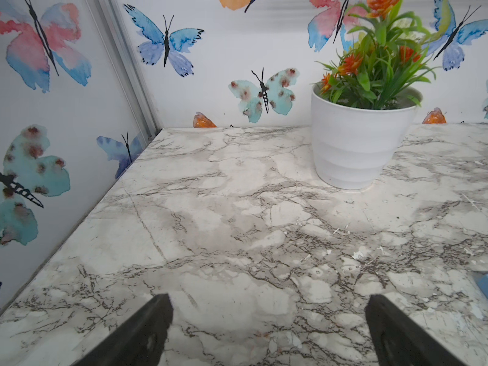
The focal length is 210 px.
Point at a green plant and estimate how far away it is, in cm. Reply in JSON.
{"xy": [382, 65], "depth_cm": 19.6}
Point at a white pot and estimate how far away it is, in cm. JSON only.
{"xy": [358, 138], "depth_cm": 23.1}
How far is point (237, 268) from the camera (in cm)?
21.4
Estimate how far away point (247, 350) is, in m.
0.16
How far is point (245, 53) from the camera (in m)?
0.41
